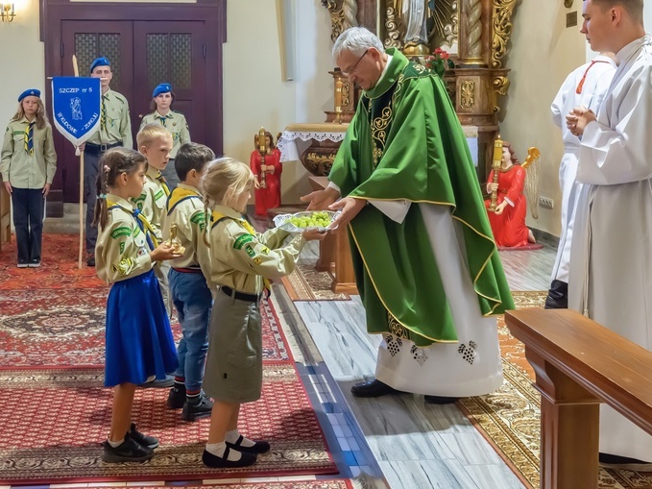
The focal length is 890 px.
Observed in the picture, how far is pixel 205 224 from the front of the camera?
12.0 feet

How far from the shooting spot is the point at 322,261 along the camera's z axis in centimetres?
754

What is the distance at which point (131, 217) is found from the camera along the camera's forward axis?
11.7 ft

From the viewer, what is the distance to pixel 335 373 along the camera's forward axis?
14.8 ft

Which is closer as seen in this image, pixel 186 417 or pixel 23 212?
pixel 186 417

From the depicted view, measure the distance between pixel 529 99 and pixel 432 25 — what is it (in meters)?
1.73

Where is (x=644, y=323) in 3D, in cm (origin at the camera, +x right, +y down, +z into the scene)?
(116, 29, 324)

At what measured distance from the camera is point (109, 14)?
1091cm

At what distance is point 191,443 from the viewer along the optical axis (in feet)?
12.2

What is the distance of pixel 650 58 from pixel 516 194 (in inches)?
219

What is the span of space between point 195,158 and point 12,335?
2.35m

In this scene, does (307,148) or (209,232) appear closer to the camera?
(209,232)

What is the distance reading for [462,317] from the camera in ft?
12.7

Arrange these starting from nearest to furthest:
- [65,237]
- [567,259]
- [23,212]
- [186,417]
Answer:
[186,417], [567,259], [23,212], [65,237]

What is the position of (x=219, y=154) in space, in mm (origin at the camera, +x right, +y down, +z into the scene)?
(-1337, -1132, 11141)

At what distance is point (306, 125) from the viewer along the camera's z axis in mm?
9889

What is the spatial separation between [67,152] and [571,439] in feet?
32.5

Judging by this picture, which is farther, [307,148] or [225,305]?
[307,148]

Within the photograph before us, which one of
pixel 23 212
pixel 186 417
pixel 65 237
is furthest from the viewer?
pixel 65 237

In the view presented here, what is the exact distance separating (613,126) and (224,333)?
64.4 inches

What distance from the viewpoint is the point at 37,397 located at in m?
4.35

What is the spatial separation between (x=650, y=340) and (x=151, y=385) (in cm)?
247

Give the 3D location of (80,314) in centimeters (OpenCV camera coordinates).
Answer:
(-171, 49, 616)
